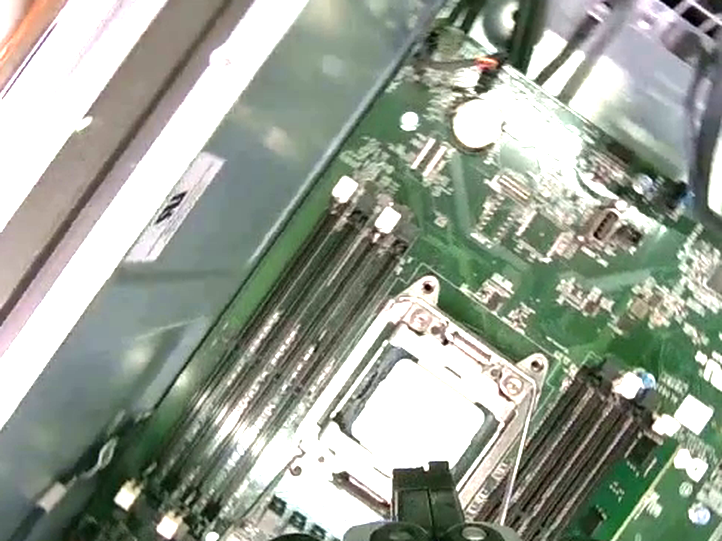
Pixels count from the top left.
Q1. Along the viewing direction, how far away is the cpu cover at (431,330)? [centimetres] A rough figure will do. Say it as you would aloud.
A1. Twenty-four centimetres.

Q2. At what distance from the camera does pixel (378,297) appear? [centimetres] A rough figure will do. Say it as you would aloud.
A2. Twenty-four centimetres.

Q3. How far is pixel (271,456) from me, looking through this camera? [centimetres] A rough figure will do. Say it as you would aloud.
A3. Twenty-five centimetres.

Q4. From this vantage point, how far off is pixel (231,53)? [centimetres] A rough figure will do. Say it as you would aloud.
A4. Ten centimetres.

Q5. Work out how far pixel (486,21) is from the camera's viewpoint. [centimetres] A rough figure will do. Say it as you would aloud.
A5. Twenty-six centimetres.

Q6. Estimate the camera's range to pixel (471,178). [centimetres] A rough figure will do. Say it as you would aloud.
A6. Twenty-four centimetres.

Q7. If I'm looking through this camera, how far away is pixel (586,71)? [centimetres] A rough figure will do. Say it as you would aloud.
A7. Twenty-five centimetres.

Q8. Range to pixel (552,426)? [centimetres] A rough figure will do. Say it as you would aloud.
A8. Twenty-four centimetres.

